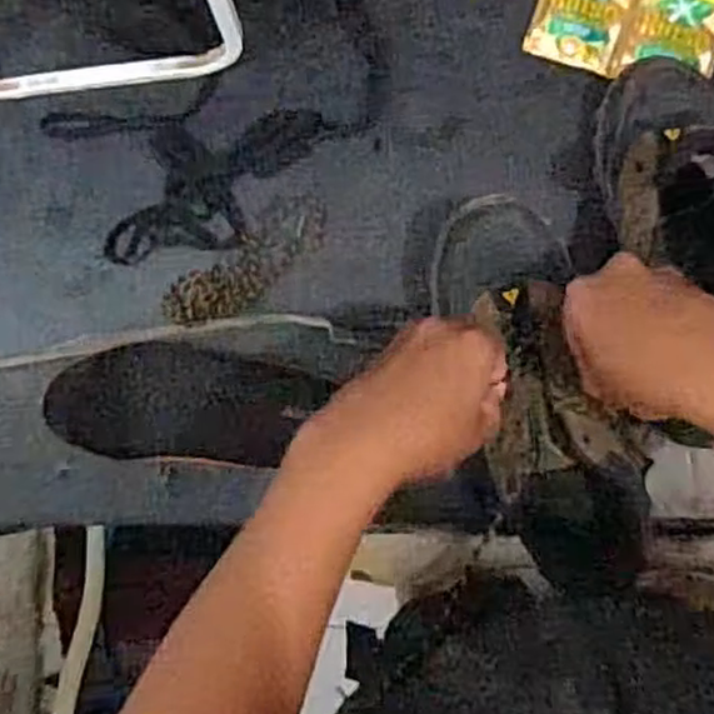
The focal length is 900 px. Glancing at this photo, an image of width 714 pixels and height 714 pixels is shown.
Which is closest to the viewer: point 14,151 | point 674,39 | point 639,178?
point 639,178

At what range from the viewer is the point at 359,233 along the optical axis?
2.354ft

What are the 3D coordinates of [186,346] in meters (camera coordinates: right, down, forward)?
(-0.137, -0.009, 0.730)

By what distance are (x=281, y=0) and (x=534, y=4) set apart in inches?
8.14

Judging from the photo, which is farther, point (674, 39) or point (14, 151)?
point (14, 151)

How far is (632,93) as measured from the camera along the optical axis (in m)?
0.632

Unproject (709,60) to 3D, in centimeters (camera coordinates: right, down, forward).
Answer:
(27.6, -23.2, 68.6)

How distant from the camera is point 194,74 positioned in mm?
725

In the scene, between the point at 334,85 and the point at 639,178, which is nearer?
the point at 639,178

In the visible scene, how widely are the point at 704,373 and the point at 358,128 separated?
0.376 m

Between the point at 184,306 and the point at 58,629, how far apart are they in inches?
37.75

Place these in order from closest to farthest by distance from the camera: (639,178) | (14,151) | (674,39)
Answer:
1. (639,178)
2. (674,39)
3. (14,151)

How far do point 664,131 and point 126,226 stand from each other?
42.8 centimetres

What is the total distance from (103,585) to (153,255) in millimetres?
839

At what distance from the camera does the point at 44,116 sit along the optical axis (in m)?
0.751

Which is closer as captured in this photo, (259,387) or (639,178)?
(639,178)

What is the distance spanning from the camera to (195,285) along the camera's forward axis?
2.399 feet

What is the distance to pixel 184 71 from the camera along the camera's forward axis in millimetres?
732

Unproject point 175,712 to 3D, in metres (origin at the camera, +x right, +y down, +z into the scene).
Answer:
(-0.082, 0.160, 0.428)

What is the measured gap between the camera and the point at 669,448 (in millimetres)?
671

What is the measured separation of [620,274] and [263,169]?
13.40 inches

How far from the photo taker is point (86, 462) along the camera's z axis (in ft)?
2.474

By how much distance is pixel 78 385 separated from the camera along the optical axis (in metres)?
0.740
